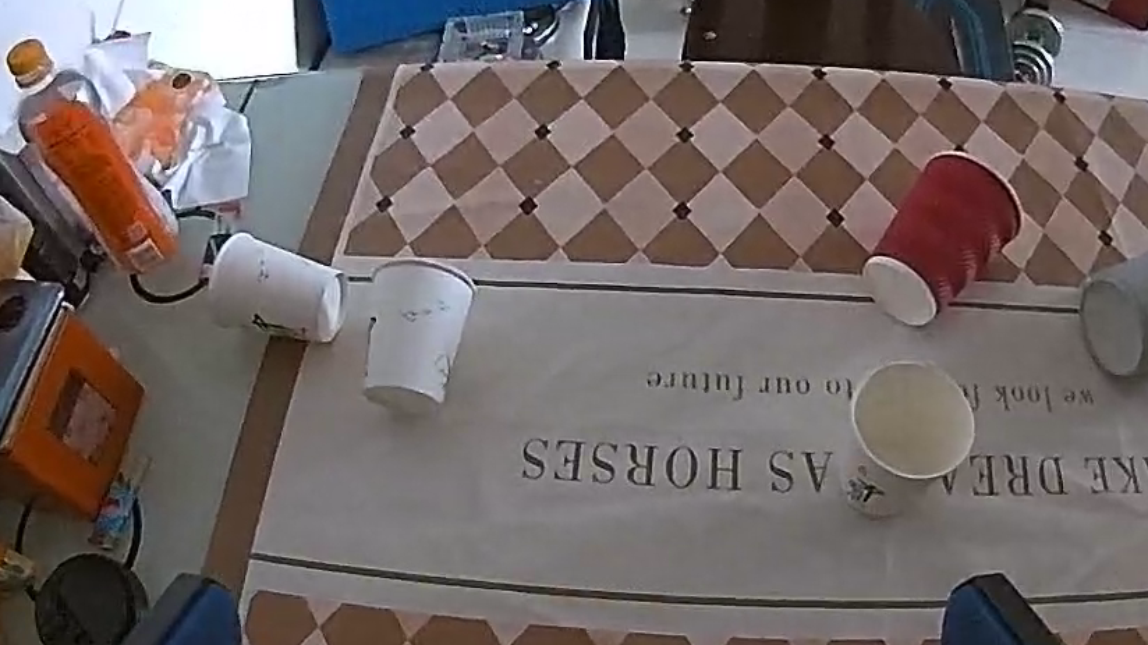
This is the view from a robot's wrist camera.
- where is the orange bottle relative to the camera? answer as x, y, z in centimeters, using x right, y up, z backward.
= -37.7, 14.9, -52.6
